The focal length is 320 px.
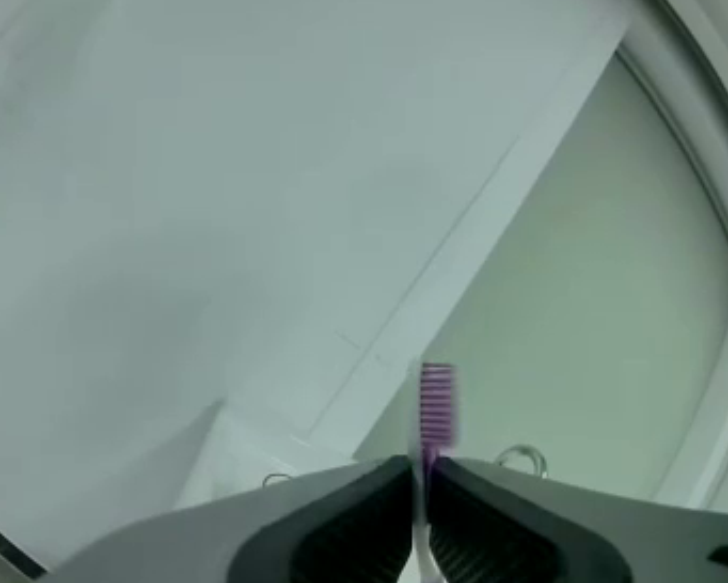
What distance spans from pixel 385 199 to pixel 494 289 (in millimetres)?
404

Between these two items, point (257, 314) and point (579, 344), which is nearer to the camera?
point (257, 314)

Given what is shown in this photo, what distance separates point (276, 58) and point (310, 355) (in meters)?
0.558

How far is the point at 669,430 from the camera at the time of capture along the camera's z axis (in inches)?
38.49

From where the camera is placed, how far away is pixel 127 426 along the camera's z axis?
0.504 m

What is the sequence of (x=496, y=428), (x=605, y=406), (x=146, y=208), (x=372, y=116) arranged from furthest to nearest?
(x=605, y=406), (x=496, y=428), (x=372, y=116), (x=146, y=208)

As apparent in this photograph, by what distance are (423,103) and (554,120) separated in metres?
0.351

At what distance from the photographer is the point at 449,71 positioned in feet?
1.972

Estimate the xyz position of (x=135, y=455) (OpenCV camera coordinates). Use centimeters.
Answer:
(-42.9, 29.3, 50.5)

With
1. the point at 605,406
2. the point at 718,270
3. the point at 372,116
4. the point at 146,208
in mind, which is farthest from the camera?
the point at 718,270

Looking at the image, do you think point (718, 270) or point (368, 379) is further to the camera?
point (718, 270)

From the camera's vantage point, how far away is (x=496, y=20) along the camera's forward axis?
0.622 meters

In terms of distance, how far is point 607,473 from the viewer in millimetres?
899

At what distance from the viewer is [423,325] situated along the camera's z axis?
60.0 centimetres

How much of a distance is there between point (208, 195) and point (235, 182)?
0.170 feet

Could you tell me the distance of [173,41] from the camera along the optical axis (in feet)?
1.659

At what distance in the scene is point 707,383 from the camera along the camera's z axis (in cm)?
104.7

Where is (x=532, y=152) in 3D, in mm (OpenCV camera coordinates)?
(377, -326, 642)

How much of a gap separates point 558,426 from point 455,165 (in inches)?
32.83

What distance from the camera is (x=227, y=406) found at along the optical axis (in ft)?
1.715

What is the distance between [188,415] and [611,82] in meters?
1.653

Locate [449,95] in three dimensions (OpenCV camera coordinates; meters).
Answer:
(0.167, -0.417, 0.602)

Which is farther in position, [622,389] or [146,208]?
[622,389]
